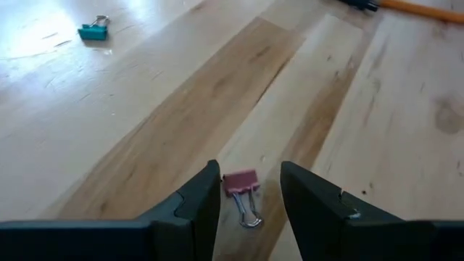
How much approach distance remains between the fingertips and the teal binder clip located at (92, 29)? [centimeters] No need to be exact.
7 centimeters.

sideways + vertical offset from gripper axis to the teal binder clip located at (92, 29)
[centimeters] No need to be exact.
10 centimeters to the left and 7 centimeters up.

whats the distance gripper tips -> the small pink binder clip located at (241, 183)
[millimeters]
9 millimeters.

